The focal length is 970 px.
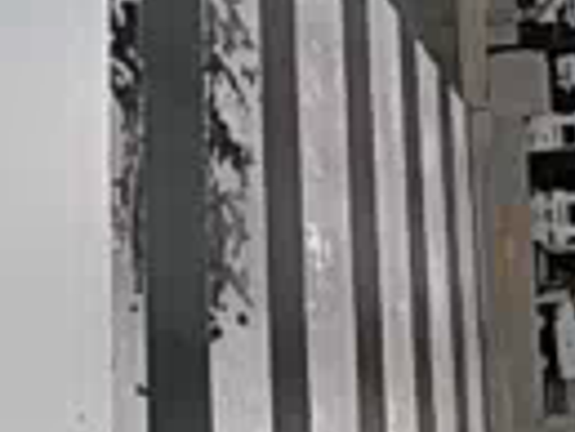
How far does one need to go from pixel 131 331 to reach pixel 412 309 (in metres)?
2.590

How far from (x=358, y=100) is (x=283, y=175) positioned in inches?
40.11

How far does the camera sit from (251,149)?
286.7 cm

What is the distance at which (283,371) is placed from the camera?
2.945 metres

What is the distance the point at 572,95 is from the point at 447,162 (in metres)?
3.768

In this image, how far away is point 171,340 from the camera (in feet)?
7.564

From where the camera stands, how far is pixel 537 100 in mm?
6821

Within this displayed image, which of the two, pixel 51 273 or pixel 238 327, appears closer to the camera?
pixel 51 273

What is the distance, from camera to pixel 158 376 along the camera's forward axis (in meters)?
2.229

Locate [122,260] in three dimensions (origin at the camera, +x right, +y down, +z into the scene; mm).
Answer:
(-346, 96, 2116)

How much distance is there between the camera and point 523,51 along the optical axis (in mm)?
6681

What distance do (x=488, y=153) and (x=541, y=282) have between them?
108.33 inches

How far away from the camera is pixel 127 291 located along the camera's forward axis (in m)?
2.133

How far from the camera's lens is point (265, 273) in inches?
113.57

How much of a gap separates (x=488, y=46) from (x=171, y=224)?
4780 millimetres

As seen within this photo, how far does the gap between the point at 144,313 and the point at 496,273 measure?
16.783ft

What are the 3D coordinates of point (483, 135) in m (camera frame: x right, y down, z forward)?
(1.397, -0.569, 6.781)

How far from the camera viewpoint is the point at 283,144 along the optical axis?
10.213ft

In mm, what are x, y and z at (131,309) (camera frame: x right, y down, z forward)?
(-332, 204, 2141)
